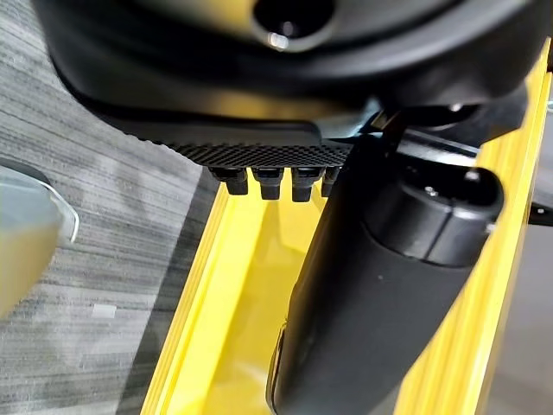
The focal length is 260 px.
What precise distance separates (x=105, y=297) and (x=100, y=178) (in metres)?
0.258

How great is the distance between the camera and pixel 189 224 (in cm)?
68.1

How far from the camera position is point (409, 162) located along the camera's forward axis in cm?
6.4

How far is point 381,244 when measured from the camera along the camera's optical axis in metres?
0.067

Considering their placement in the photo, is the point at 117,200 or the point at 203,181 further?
the point at 203,181

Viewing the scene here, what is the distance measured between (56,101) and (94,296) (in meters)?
0.386

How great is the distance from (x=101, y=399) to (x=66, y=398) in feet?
0.244

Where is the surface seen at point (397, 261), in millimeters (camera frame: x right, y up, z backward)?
(28, -11, -68)

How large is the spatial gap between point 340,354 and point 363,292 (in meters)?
0.030

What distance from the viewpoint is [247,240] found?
555 millimetres

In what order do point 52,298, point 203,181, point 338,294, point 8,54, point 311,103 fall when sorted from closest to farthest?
point 311,103 → point 338,294 → point 8,54 → point 52,298 → point 203,181

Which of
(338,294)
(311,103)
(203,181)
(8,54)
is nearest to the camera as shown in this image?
(311,103)

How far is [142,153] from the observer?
1.886 feet

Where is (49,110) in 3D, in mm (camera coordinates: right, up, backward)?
(-426, 193, -463)

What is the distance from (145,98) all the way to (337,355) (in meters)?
0.095

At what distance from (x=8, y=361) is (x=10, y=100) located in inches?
18.43

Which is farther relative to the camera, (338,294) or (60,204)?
(60,204)

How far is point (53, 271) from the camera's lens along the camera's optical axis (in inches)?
19.77

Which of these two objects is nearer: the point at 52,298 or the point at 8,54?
the point at 8,54

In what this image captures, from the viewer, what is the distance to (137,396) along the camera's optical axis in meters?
0.661

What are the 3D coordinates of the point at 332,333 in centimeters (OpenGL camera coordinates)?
(1.4, -3.8, -8.8)

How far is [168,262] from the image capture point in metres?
0.658

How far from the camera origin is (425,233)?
0.202 ft
